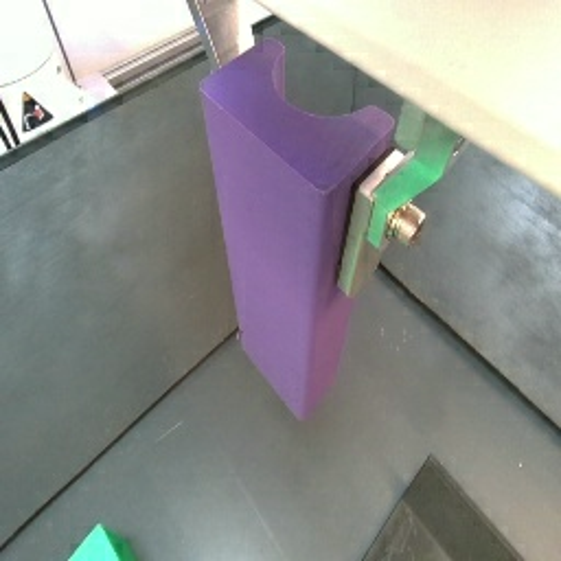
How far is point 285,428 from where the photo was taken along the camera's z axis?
0.340m

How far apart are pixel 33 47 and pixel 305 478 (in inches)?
18.55

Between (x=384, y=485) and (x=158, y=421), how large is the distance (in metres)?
0.223

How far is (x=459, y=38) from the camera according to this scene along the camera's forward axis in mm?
62

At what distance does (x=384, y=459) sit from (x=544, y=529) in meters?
0.134

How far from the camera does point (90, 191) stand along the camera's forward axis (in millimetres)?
316

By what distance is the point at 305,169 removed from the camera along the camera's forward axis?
10.9cm

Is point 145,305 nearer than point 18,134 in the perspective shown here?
Yes

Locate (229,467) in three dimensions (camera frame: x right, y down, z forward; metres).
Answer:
(-0.043, 0.132, 0.324)

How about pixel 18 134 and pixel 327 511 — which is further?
pixel 18 134

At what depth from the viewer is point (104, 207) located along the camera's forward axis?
322 millimetres

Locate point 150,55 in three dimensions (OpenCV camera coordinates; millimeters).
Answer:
(-275, -377, 754)

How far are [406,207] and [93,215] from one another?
0.299 m

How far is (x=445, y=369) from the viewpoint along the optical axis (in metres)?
0.364

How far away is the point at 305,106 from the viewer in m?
0.420

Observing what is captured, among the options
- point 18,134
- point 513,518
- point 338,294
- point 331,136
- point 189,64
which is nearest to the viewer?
point 331,136

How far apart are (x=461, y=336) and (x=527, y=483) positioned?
11.5cm

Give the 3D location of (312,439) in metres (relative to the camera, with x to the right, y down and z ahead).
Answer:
(0.037, 0.115, 0.334)

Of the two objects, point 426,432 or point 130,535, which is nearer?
point 130,535

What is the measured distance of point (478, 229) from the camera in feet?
1.199

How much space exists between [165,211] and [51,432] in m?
0.185

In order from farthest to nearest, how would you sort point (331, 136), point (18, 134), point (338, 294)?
1. point (18, 134)
2. point (338, 294)
3. point (331, 136)

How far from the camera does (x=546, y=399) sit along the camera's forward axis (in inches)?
12.90
